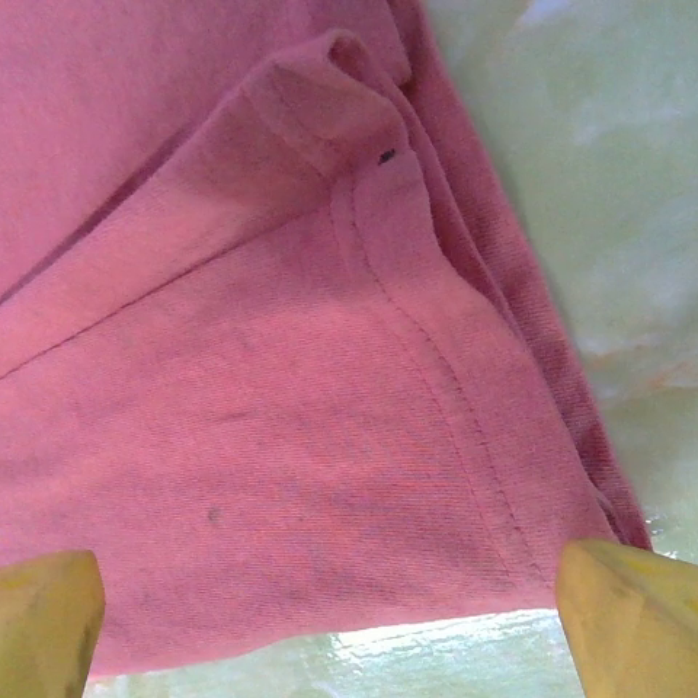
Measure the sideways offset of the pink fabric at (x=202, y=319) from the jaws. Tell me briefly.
Roughly 31 millimetres to the left for the pink fabric at (x=202, y=319).

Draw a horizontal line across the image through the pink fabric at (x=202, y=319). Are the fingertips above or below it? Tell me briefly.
The fingertips appear below the pink fabric at (x=202, y=319) in the image.

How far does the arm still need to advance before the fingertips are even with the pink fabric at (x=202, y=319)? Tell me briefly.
Roughly 63 millimetres ahead of the tips.

